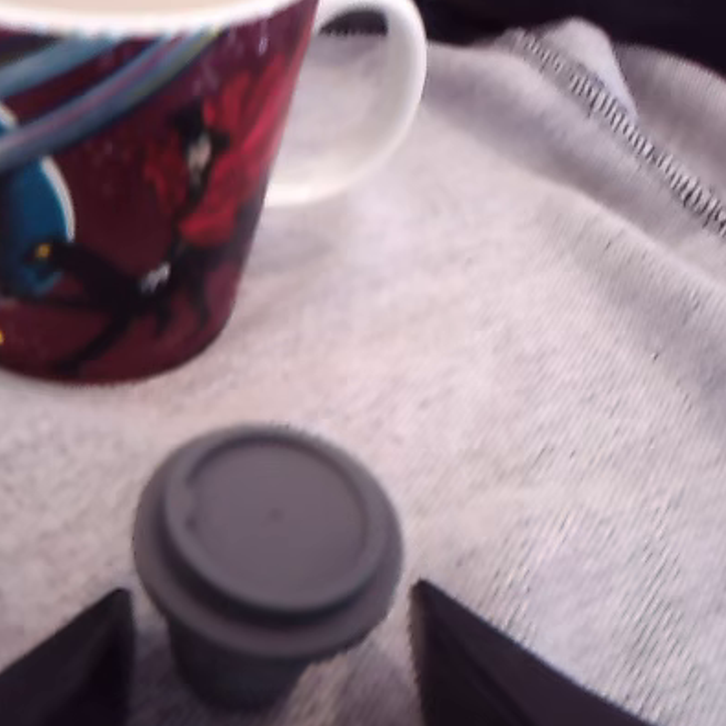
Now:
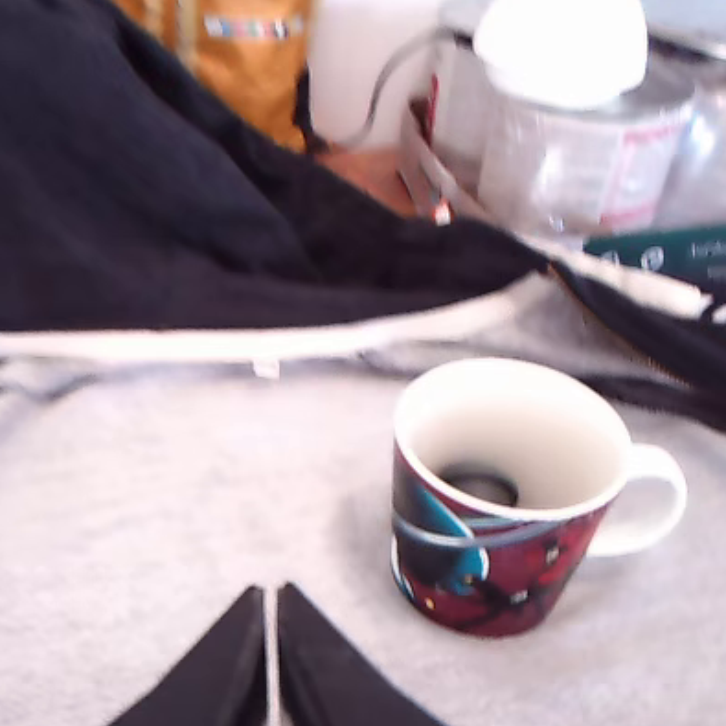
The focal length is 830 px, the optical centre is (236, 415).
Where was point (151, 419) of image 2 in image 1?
out of view
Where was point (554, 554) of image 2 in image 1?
[202, 156]
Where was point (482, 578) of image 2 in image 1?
[69, 240]
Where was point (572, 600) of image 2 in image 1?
[258, 300]
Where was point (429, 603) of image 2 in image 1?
out of view
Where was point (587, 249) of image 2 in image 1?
out of view
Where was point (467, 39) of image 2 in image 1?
out of view
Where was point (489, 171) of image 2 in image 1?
out of view
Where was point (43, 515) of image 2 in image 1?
out of view
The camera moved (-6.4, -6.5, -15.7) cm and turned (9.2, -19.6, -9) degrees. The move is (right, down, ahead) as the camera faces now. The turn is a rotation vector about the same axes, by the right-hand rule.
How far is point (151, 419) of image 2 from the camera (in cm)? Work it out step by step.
In image 1: out of view, so can't triangulate
Depth by eye ≈ 42.0 cm
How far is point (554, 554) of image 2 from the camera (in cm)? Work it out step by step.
In image 1: (202, 156)
Lens distortion: small
Without the rotation = (202, 156) rotated by (-9.2, 19.6, 9) degrees = (521, 308)
Parallax in y = 308 - 554 = -246 px
Pixels from centre = 308 - 415 = -107 px
Depth = (focal length × move down - pixels from centre × move ahead) / parallax = (830 × (-6.5) - (-107) × (-15.7)) / (-246) = (-5395 - 1679.9) / (-246) = -7074.9 / (-246) = 28.8 cm
